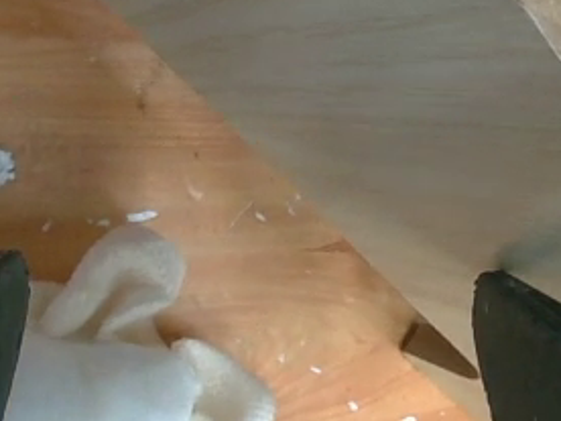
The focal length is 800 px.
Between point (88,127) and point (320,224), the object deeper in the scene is point (320,224).
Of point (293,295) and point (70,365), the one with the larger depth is point (293,295).
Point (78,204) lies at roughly 210 millimeters from the camera.
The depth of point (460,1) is 94 millimeters.
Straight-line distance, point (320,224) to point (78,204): 79 millimeters.
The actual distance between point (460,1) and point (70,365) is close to 115 millimeters.
